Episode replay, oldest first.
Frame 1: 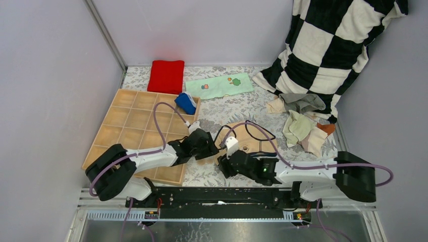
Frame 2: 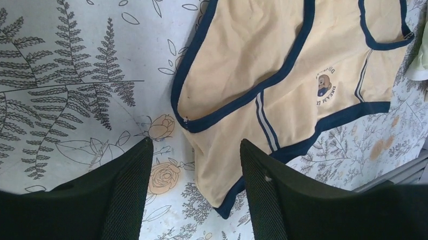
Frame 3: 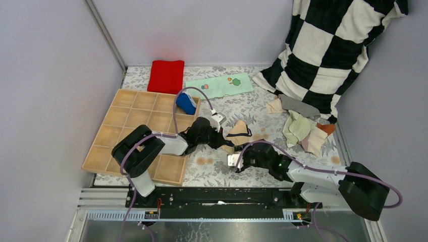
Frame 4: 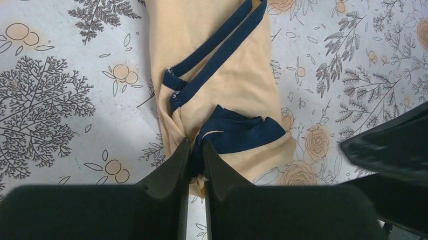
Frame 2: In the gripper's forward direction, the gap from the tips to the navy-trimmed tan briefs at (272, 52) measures 2.8 inches.
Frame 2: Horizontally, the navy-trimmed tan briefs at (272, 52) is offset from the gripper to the right.
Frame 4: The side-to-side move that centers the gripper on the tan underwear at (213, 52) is 0.4 inches right.
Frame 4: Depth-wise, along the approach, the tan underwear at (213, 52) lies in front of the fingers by 1.9 inches.
